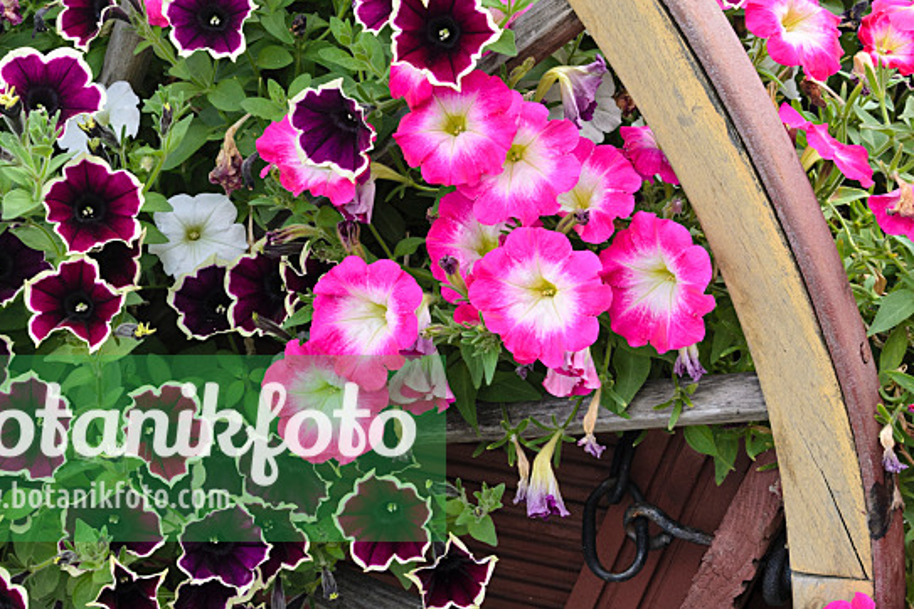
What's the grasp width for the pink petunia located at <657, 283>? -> Around 0.078 metres, I'd say.
